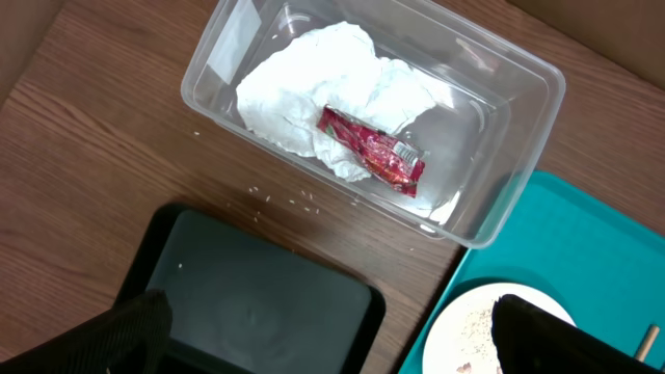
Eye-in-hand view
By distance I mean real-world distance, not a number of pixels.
**Question:** Could you work out the distance between pixel <517, 204> and pixel <569, 174>? Roughly is fine. Reply in plain English.
**Answer:** Taking depth into account, pixel <517, 204> and pixel <569, 174> are 79 millimeters apart.

**Question:** If I drew a straight line from pixel <356, 255> to pixel <1, 201>, how long would it be? Roughly is fine. Reply in plain English.
**Answer:** The distance of pixel <356, 255> from pixel <1, 201> is about 426 millimeters.

**Question:** I want to know how far pixel <569, 174> is from the camera. Roughly is fine. Reply in plain English.
**Answer:** Pixel <569, 174> is at a depth of 417 millimeters.

